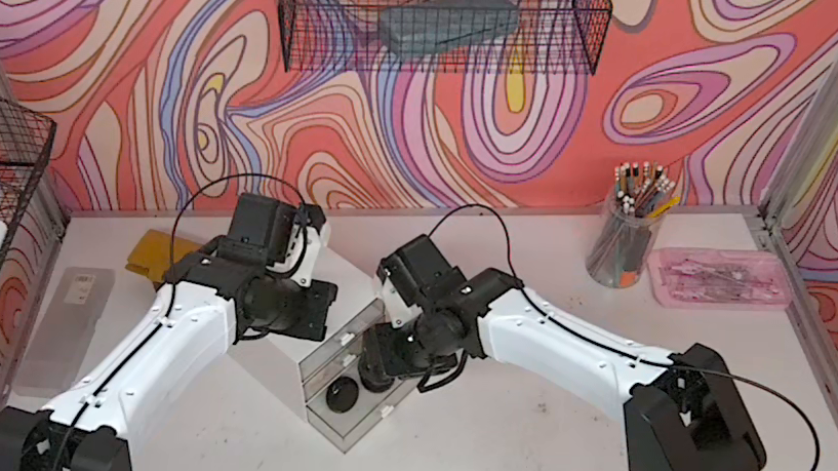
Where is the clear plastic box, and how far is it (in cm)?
(83, 292), 109.0 cm
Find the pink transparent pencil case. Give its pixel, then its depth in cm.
(681, 278), 113.3 cm
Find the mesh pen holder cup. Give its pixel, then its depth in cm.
(622, 246), 108.4 cm
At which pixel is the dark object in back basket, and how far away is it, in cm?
(471, 13), 89.2 cm
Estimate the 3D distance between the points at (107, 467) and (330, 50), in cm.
73.4
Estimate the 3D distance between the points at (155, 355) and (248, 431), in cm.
44.7
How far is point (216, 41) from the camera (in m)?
1.033
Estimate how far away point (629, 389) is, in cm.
57.6
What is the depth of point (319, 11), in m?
1.008
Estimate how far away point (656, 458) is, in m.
0.554
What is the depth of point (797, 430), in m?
0.541
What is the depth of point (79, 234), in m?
1.236
